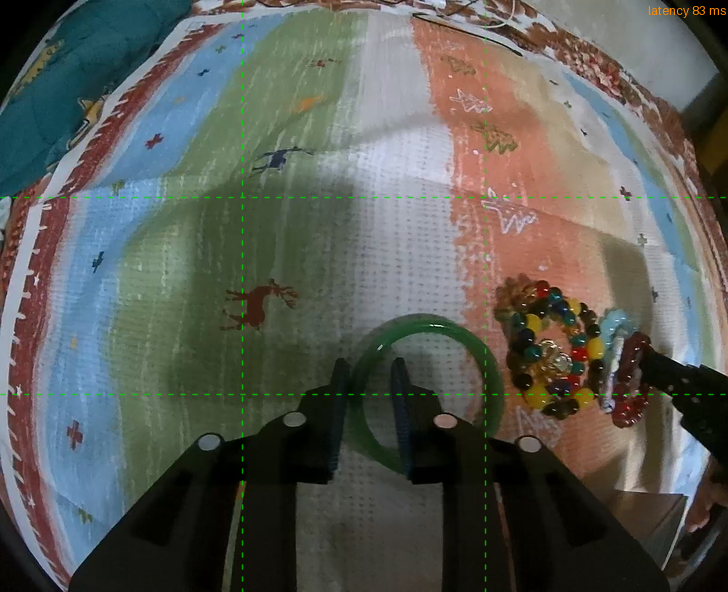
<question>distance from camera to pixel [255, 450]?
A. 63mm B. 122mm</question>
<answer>A.</answer>
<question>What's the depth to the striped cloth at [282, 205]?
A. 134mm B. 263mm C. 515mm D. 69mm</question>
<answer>A.</answer>
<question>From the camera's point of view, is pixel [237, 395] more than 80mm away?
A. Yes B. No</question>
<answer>A.</answer>
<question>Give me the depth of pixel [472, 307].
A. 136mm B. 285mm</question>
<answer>A.</answer>
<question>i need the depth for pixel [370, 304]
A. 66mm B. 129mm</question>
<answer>B.</answer>
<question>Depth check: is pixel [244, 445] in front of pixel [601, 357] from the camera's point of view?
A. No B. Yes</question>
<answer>B.</answer>
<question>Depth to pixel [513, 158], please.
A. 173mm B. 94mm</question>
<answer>A.</answer>
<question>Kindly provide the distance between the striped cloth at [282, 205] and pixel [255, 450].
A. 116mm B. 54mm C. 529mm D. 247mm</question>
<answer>A.</answer>
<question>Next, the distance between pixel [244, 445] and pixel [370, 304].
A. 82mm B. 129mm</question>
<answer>A.</answer>
